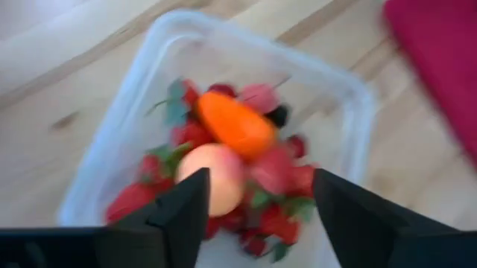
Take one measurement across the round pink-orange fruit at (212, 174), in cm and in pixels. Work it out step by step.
True span ≈ 5.8 cm
Edge pixels: (190, 152), (239, 201)
Span in pixels = √((239 − 190)² + (201 − 152)²) = 69 px
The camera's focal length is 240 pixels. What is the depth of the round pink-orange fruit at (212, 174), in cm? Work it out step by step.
Depth = focal length × true span ÷ span in pixels = 240 × 5.8 ÷ 69 = 20.2 cm
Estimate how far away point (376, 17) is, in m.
0.33
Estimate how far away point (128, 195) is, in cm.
19.4
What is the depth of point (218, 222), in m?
0.21
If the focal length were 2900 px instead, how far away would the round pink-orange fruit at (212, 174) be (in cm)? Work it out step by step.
Depth = focal length × true span ÷ span in pixels = 2900 × 5.8 ÷ 69 = 243.8 cm
